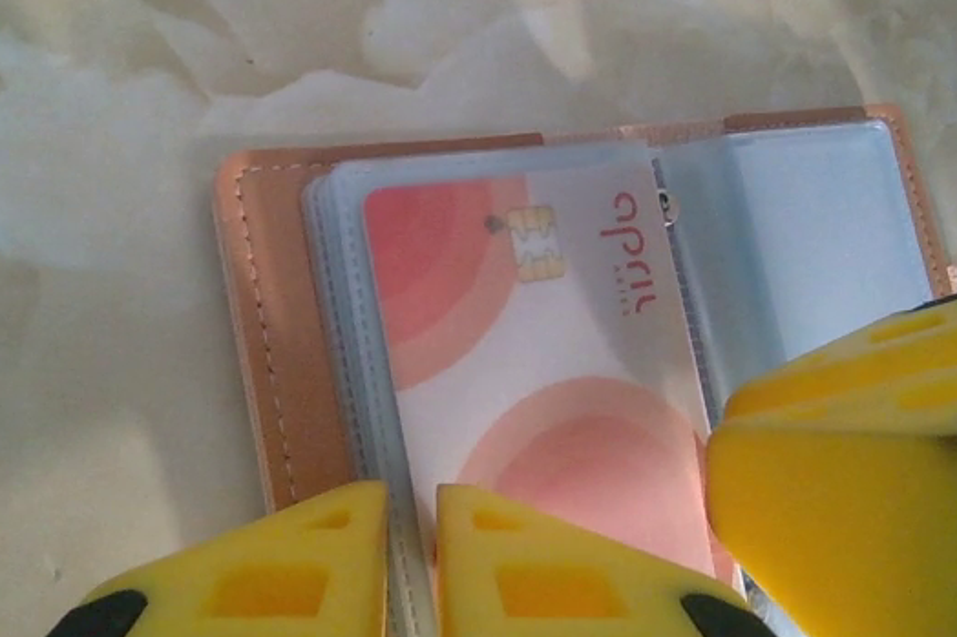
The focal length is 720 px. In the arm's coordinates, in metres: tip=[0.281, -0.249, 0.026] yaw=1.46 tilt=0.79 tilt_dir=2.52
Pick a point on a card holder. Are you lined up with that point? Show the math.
Card holder: pixel (273, 342)
Going straight down, the gripper lands at: (406, 518)
Gap right in the image ≈ -0.018 m
Gap up in the image ≈ 0.023 m
Image right, in the arm's axes = (cos(yaw), sin(yaw)) = (cos(1.46), sin(1.46)) = (0.111, 0.994)
Image up, in the arm's axes = (-sin(yaw), cos(yaw)) = (-0.994, 0.111)
Move = gap right · image right + gap up · image up = -0.018 · (0.111, 0.994) + 0.023 · (-0.994, 0.111) = (-0.025, -0.015) m
Goal = tip + move = (0.281, -0.249) + (-0.025, -0.015) = (0.256, -0.264) m
Distance to move = √((-0.025)² + (-0.015)²) = 0.029 m
Lined up (within 0.02 m)? 0.029 ≥ 0.02, so no
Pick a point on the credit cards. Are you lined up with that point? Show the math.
Credit cards: pixel (546, 342)
Going straight down, the gripper lands at: (406, 518)
Gap right in the image ≈ 0.022 m
Gap up in the image ≈ 0.025 m
Image right, in the arm's axes = (cos(yaw), sin(yaw)) = (cos(1.46), sin(1.46)) = (0.111, 0.994)
Image up, in the arm's axes = (-sin(yaw), cos(yaw)) = (-0.994, 0.111)
Move = gap right · image right + gap up · image up = 0.022 · (0.111, 0.994) + 0.025 · (-0.994, 0.111) = (-0.022, 0.025) m
Goal = tip + move = (0.281, -0.249) + (-0.022, 0.025) = (0.259, -0.224) m
Distance to move = √((-0.022)² + 0.025²) = 0.033 m
Lined up (within 0.02 m)? 0.033 ≥ 0.02, so no
